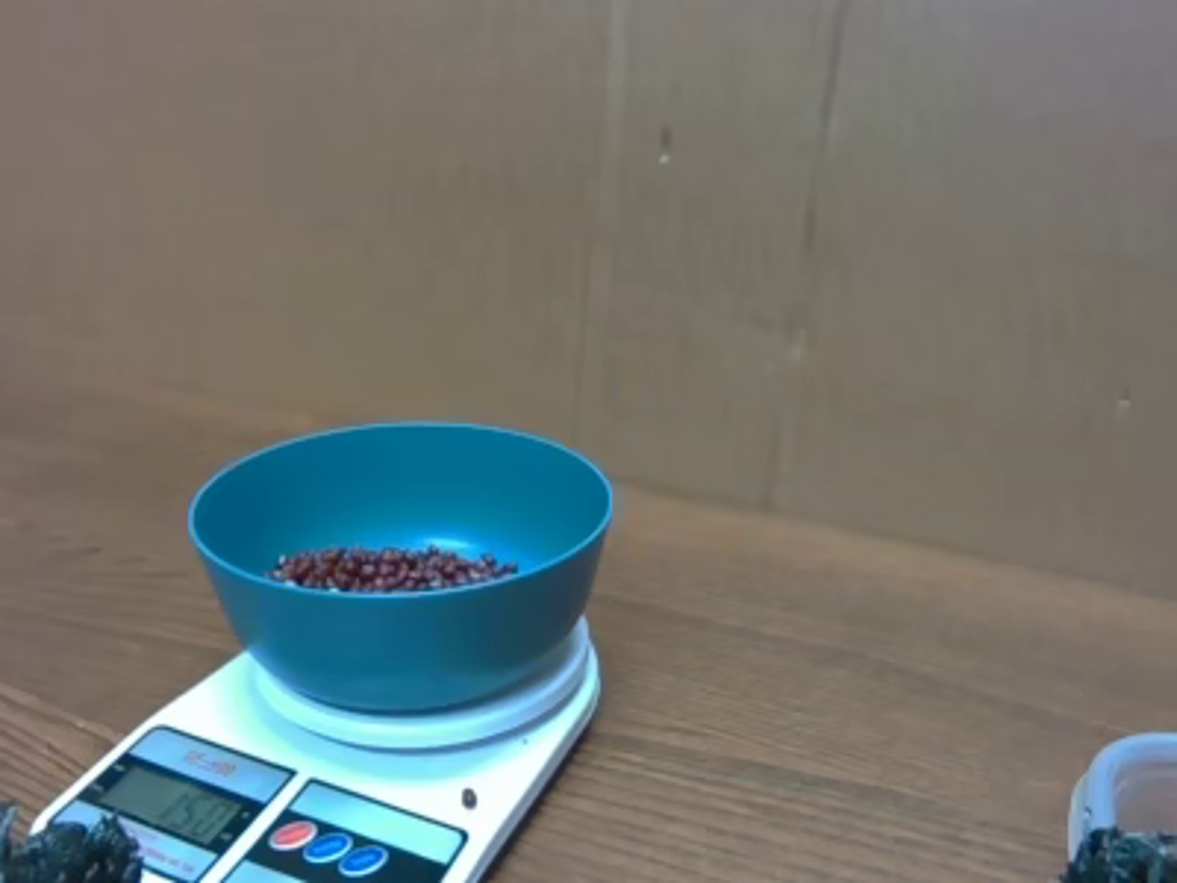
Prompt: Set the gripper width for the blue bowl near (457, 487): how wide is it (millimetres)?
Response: 137 mm

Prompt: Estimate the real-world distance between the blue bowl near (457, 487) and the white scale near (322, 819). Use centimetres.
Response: 18.2 cm

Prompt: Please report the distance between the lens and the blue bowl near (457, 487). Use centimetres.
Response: 46.6 cm

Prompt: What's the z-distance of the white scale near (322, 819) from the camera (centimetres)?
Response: 33.4 cm

